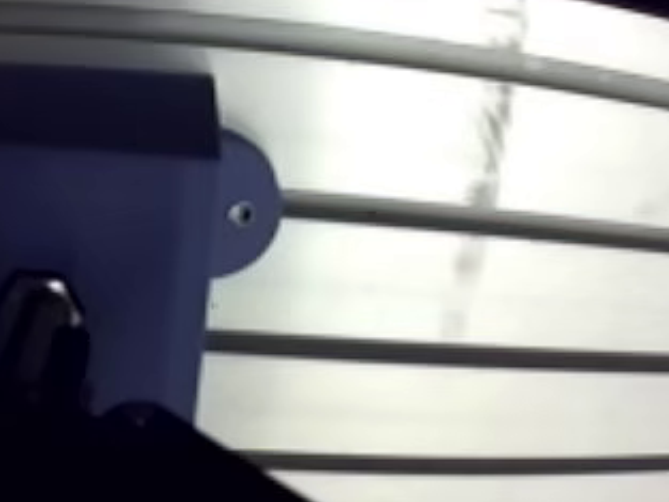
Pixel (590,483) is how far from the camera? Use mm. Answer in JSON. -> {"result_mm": 321}
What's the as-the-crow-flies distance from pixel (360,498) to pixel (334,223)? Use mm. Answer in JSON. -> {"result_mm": 117}
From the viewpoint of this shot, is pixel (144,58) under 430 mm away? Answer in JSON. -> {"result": true}
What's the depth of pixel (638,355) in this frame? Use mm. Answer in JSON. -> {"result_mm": 299}
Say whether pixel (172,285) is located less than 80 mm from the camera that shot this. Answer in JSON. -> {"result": false}
